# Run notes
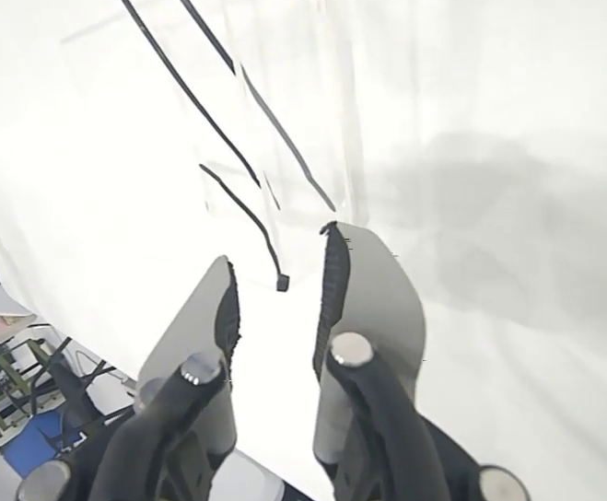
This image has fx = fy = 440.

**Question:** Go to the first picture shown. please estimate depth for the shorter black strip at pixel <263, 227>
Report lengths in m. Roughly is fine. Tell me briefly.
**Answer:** 0.19 metres from the camera.

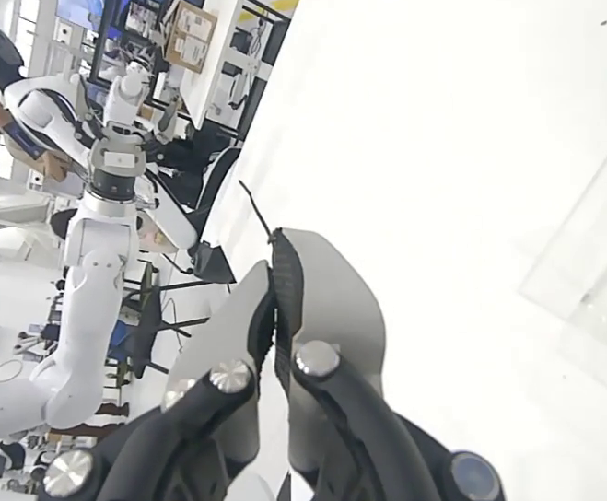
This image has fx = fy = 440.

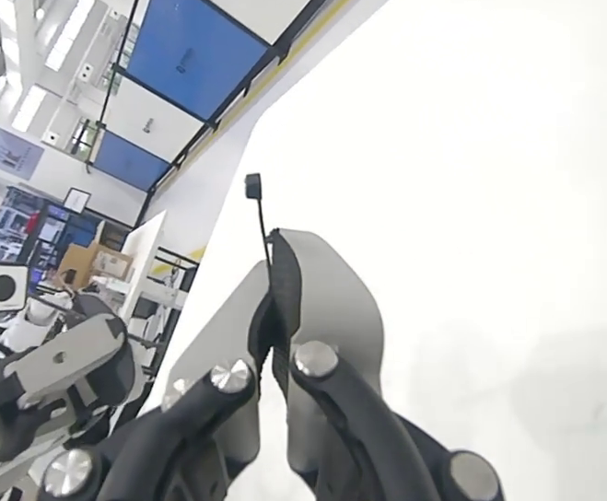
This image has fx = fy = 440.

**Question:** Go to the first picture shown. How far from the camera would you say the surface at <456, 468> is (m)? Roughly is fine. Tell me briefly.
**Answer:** About 0.07 metres.

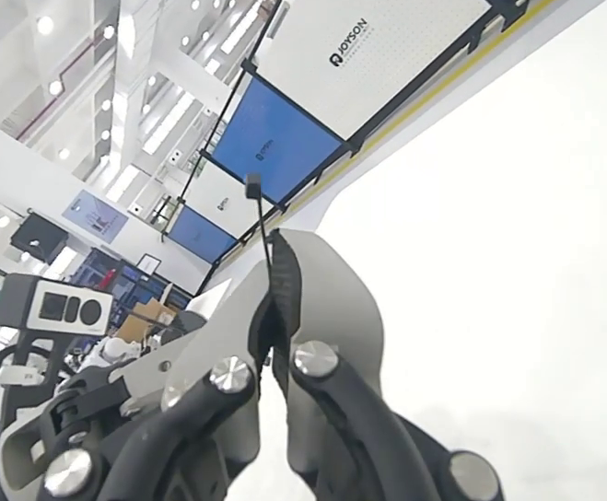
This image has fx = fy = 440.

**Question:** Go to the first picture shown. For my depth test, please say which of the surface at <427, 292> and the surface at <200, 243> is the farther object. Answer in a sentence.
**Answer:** The surface at <200, 243> sits farther back.

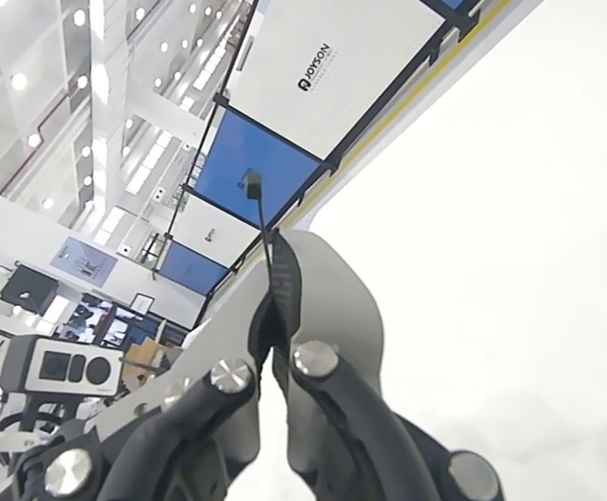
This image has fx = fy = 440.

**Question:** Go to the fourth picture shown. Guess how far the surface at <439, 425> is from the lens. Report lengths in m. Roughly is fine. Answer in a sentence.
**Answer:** The depth is 0.25 metres.

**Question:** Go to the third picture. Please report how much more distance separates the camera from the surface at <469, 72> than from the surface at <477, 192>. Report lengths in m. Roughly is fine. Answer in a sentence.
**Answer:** The surface at <469, 72> is 0.05 metres farther back.

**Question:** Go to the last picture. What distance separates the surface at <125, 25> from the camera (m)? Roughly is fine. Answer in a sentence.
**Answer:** It's about 7.08 metres away.

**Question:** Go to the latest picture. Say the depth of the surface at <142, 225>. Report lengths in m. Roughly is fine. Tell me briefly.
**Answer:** About 6.87 metres.

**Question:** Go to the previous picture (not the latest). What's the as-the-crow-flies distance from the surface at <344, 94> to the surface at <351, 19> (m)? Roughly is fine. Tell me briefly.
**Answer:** Roughly 0.53 metres in a straight line.

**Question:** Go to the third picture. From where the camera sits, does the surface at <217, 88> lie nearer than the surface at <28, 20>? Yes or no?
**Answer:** yes

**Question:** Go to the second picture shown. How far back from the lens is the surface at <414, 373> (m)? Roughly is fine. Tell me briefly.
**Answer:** Somewhere near 0.29 metres.

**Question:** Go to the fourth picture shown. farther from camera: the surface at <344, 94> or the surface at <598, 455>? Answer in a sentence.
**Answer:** The more distant is the surface at <344, 94>.

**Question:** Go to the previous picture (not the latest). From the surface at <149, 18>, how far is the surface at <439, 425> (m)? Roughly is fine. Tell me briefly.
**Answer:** Roughly 8.15 metres in a straight line.

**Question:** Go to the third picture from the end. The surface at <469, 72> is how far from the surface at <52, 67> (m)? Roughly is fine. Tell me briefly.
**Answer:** Roughly 6.20 metres in a straight line.

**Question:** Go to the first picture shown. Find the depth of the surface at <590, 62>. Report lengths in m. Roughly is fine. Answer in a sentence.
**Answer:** The surface at <590, 62> sits about 0.10 metres away.

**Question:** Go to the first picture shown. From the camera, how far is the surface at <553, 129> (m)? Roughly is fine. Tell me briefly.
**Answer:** Looks like 0.11 metres.

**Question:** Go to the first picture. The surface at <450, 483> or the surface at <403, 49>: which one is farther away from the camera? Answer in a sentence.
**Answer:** The farther one is the surface at <403, 49>.

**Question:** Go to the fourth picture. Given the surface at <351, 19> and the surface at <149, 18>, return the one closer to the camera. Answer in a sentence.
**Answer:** The surface at <351, 19> is closest.

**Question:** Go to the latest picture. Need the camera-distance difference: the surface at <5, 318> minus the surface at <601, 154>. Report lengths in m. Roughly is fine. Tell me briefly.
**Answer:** by 5.81 metres

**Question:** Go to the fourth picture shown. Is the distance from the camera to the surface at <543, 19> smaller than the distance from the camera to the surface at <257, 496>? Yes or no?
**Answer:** no

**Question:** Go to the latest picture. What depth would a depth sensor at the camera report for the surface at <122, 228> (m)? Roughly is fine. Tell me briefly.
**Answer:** 6.74 metres.

